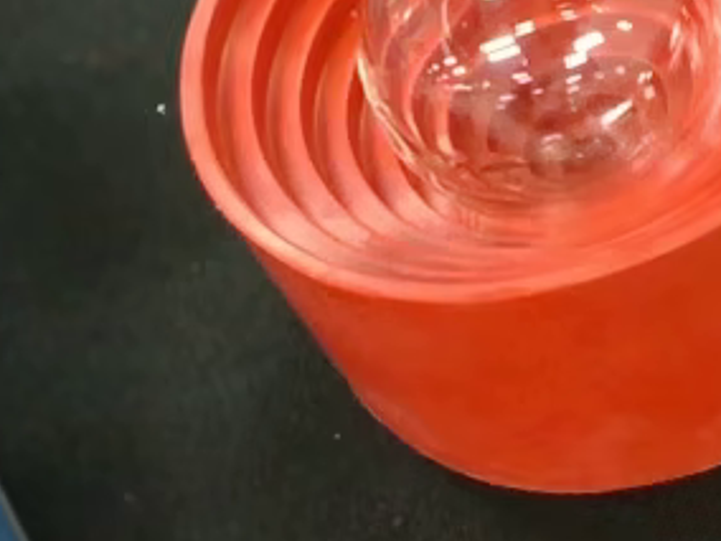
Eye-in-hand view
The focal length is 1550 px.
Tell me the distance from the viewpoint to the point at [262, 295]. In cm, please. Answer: 24.6 cm.
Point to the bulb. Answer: [549, 31]
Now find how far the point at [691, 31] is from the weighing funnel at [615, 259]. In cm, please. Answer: Can't see any weighing funnel.
